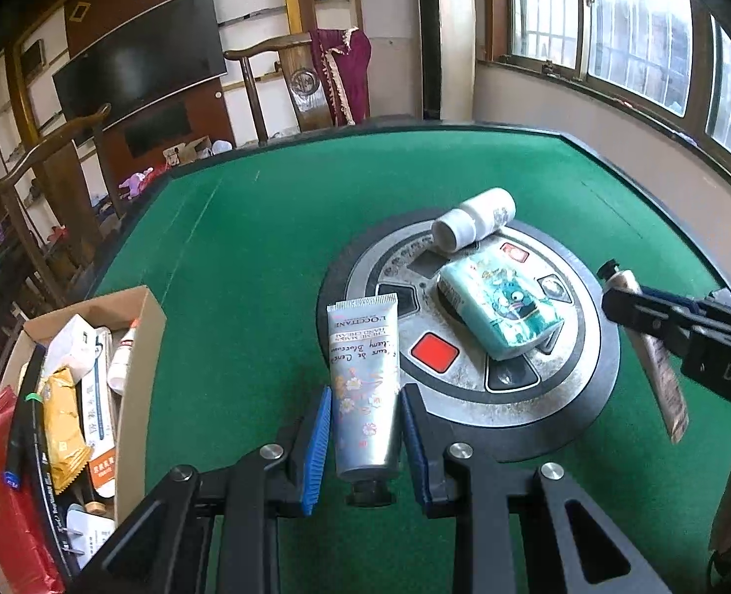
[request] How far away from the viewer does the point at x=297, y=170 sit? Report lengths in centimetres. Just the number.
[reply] 38.7
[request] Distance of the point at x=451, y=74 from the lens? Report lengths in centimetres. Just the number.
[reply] 135.8
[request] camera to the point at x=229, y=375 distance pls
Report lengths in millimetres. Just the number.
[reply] 182
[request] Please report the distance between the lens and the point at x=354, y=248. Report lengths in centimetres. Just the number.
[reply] 25.4
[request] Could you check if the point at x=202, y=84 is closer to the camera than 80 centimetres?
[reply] no
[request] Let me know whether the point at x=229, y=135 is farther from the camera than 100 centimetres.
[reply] yes
